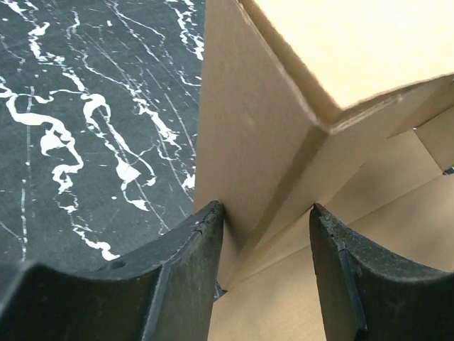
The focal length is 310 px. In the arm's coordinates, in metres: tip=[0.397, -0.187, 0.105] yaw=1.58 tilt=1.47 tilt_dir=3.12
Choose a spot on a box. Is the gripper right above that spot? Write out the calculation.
Box: pixel (360, 91)
Going straight down, the gripper lands at: (265, 209)
Gap right in the picture ≈ 0.001 m
Gap up in the picture ≈ -0.014 m (measured parallel to the ground, though from here the point appears above the landing spot)
Picture right, in the arm's axes = (cos(yaw), sin(yaw)) = (cos(1.58), sin(1.58)) = (-0.009, 1.000)
Picture up, in the arm's axes = (-sin(yaw), cos(yaw)) = (-1.000, -0.009)
Move = gap right × picture right + gap up × picture up = 0.001 × (-0.009, 1.000) + (-0.014) × (-1.000, -0.009) = (0.014, 0.001) m
Target = tip + move = (0.397, -0.187) + (0.014, 0.001) = (0.411, -0.186) m
Distance to move = √(0.014² + 0.001²) = 0.014 m
Lined up (within 0.02 m)? 0.014 < 0.02, so yes
